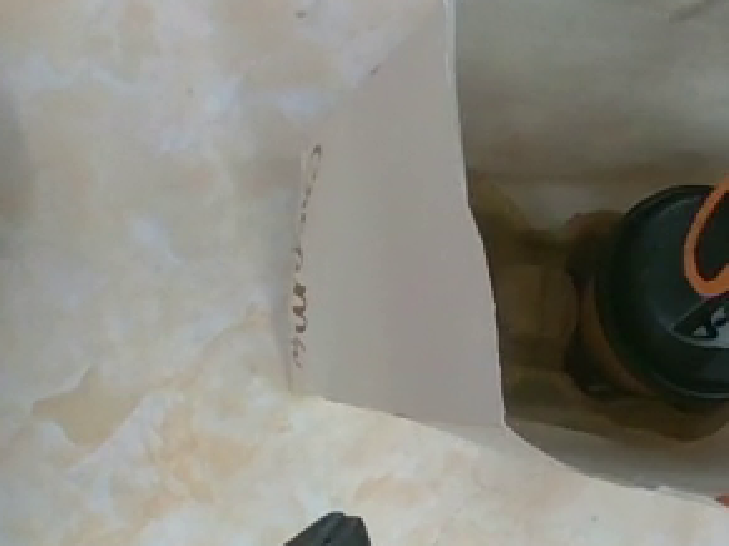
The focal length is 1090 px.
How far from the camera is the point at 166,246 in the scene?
1.630 ft

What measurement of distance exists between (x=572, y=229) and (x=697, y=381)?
0.107 m

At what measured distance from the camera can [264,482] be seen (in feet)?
1.600

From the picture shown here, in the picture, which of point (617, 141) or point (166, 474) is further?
point (166, 474)

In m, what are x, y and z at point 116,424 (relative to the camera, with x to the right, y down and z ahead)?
(-0.101, 0.065, 0.479)

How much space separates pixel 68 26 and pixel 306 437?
0.201 m

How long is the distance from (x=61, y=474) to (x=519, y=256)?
0.213 meters

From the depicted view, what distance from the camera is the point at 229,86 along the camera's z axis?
1.691ft

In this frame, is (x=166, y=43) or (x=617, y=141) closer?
(x=617, y=141)

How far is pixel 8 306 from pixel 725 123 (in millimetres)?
296

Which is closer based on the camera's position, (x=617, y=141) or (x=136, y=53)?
(x=617, y=141)

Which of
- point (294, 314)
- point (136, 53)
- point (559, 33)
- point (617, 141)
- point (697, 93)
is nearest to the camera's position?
point (559, 33)

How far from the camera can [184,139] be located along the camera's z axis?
19.97 inches

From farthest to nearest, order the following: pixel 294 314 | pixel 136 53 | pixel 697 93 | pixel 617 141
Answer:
pixel 136 53 → pixel 294 314 → pixel 617 141 → pixel 697 93

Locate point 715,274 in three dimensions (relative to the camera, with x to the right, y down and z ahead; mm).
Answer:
(136, -1, 408)

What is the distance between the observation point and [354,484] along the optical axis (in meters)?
0.496

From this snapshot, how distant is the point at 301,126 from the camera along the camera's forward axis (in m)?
0.520

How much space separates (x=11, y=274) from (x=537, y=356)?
0.724 feet

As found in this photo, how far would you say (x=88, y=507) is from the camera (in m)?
0.471

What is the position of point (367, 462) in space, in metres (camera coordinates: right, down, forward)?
(0.002, 0.086, 0.498)

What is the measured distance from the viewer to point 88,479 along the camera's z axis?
47.3 centimetres

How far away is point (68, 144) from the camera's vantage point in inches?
19.54
